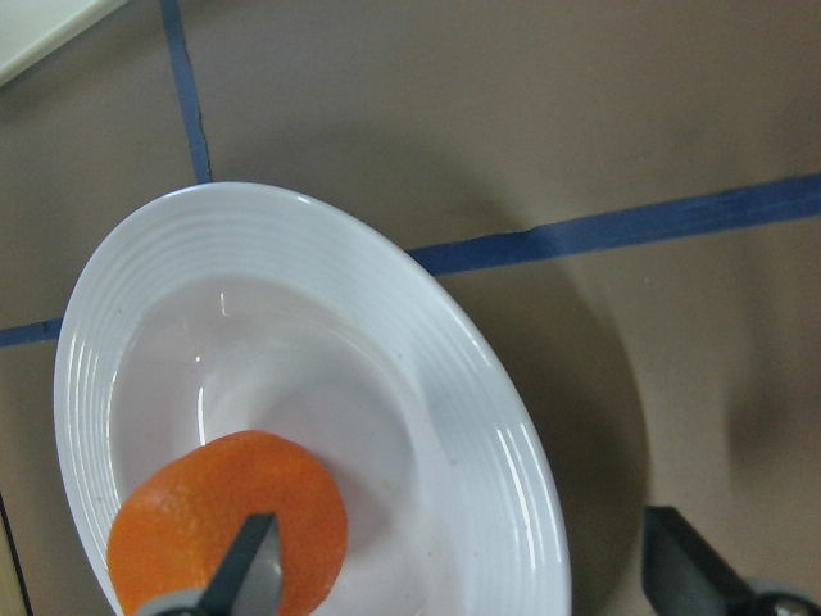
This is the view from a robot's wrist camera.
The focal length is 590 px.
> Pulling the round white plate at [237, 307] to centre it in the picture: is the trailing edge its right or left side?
left
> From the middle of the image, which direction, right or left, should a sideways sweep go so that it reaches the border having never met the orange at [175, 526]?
right
